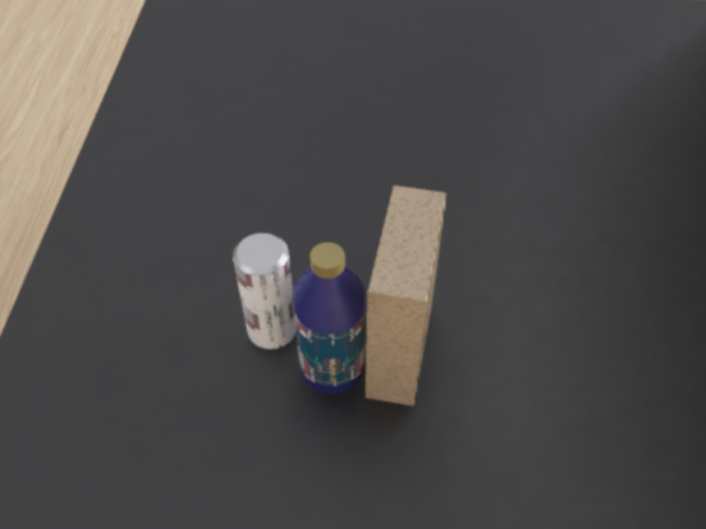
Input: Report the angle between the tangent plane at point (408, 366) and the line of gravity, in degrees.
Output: 0°
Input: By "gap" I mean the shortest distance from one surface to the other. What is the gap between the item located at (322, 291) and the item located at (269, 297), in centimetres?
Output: 2.0 centimetres
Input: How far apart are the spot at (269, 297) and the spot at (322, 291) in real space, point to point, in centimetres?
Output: 8.8 centimetres
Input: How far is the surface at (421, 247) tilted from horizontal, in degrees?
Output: 0°
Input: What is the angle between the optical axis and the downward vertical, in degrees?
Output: 40°
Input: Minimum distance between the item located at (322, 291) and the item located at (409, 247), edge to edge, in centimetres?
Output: 0.8 centimetres
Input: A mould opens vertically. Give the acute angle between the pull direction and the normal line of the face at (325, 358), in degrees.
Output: 90°
